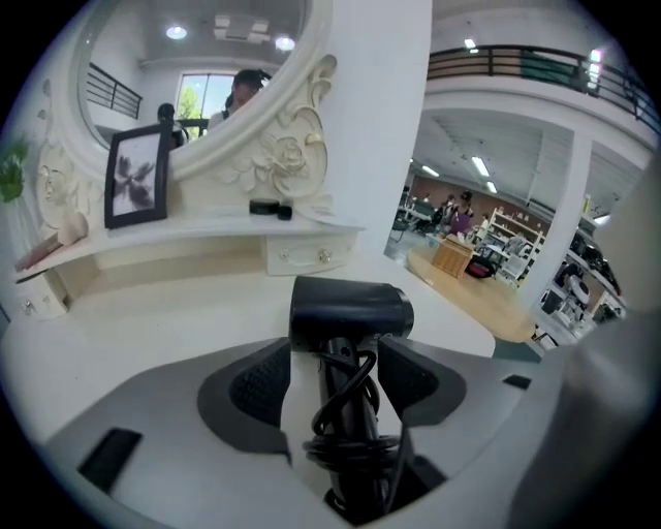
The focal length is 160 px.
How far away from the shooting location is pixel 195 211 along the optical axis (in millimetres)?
207

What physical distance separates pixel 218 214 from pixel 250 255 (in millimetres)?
106

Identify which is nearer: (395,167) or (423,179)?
(395,167)

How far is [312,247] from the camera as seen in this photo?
9.42 inches

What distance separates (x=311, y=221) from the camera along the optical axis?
0.23 meters

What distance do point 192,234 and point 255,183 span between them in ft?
0.50

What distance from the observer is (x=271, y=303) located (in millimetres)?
205

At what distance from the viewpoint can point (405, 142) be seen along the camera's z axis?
39.7cm

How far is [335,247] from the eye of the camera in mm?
261

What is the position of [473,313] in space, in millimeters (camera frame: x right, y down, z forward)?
(371, 132, 315)

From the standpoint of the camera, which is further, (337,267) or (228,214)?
(337,267)

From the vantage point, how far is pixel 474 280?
0.49 m

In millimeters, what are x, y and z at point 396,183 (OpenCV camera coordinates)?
(215, -269, 469)

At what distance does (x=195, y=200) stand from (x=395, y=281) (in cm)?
40.9

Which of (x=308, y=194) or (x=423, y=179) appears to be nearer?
(x=308, y=194)

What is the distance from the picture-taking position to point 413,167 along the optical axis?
3.66 m

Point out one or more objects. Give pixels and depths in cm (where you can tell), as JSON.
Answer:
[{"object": "table", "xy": [134, 320]}, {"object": "hair dryer", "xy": [349, 309], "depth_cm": 11.8}]

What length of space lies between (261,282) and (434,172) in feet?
17.04
